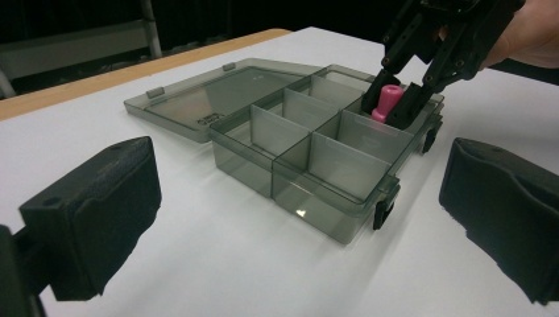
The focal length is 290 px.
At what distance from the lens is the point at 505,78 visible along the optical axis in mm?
449

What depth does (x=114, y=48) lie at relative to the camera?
158.0cm

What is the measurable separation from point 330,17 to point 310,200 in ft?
3.751

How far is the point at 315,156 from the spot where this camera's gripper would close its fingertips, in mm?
119

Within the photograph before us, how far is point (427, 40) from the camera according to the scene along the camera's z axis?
0.822ft

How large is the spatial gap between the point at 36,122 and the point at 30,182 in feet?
0.326

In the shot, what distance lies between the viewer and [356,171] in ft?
0.696

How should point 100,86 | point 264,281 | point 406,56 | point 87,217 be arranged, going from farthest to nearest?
point 100,86 → point 406,56 → point 264,281 → point 87,217

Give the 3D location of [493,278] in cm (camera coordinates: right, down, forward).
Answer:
(13.3, 7.4, 17.7)

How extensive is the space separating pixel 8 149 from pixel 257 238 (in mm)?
237

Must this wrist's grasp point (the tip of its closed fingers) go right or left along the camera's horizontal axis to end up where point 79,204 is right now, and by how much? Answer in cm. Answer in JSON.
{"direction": "left", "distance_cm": 5.0}

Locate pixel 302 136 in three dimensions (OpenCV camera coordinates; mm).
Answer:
(18, -18, 230)

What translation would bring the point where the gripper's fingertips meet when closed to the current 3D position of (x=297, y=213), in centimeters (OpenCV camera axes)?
(0.3, 3.7, 9.3)

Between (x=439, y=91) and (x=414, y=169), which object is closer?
(x=439, y=91)

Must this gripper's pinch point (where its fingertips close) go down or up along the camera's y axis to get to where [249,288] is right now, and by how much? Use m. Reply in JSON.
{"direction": "down", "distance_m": 0.073}

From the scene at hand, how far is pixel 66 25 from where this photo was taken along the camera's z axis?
1.705 metres

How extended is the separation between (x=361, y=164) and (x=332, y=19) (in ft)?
3.597

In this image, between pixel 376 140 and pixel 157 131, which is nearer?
pixel 376 140

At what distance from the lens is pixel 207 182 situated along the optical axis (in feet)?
0.758

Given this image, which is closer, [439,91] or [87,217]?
[87,217]

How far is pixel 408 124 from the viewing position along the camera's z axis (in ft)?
0.787

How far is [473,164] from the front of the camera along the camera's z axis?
0.250 feet

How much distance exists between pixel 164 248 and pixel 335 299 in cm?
10.9

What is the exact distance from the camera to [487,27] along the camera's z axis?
0.196 metres

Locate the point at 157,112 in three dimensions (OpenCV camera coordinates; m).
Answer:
(-0.130, -0.049, 0.303)

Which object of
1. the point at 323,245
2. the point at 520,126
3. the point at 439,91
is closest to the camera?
the point at 323,245

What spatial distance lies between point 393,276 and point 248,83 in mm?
280
